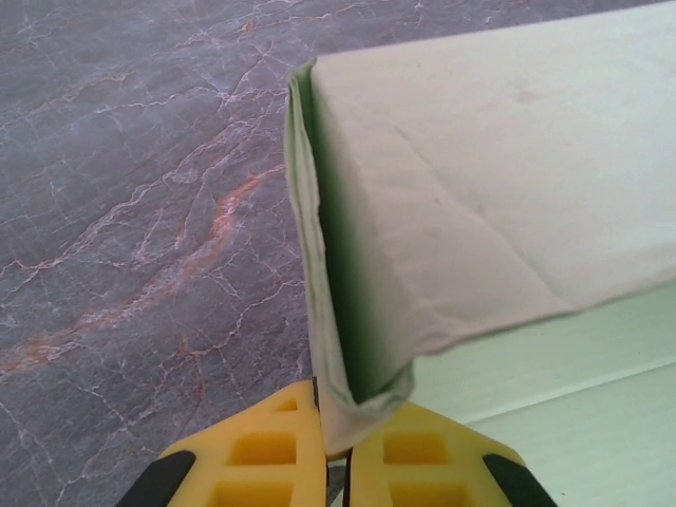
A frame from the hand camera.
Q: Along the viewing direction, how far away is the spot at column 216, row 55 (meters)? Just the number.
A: 0.203
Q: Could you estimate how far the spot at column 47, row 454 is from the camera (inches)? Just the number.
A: 4.6
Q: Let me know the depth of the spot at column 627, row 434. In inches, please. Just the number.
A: 4.9
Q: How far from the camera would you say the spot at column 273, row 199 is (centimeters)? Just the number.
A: 16.3
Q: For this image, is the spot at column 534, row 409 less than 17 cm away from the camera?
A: Yes
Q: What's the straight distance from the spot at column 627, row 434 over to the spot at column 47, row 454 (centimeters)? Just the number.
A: 17.1
